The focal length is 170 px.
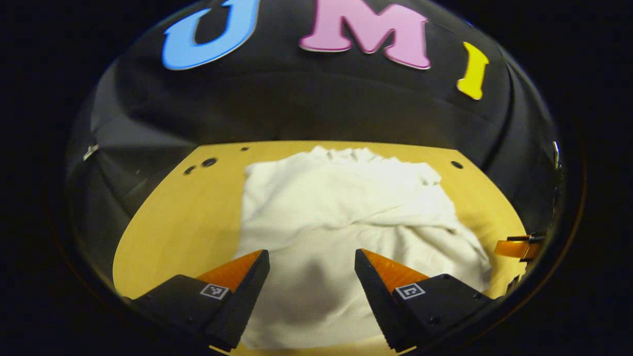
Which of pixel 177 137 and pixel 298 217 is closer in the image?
pixel 298 217

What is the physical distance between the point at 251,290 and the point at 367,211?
0.216 metres

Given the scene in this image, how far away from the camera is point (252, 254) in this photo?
125mm

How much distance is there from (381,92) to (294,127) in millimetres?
279

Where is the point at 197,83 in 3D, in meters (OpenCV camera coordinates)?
(-0.338, -0.309, 0.309)

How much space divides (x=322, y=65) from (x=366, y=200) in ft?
1.167

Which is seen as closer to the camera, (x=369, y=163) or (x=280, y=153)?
(x=369, y=163)

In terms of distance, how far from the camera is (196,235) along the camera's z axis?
0.225 metres

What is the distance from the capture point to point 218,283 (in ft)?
0.229

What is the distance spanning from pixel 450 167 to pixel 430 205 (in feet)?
0.948

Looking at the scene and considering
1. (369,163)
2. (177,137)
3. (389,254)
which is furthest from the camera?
(177,137)

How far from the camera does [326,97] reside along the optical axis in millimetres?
386

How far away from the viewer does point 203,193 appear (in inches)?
12.45

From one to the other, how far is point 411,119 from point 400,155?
5.57 inches

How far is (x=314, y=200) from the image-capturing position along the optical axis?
0.262m

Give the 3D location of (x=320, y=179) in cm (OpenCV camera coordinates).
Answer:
(0.7, 0.3, 28.4)

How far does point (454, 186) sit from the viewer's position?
343 millimetres

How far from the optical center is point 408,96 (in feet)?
1.199

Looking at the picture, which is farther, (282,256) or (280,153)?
(280,153)

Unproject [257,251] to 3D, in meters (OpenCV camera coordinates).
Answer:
(-0.053, 0.076, 0.130)

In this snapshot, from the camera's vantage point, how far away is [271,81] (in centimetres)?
34.3

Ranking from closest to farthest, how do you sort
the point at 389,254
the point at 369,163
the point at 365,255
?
the point at 365,255 → the point at 389,254 → the point at 369,163

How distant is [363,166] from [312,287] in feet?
0.913
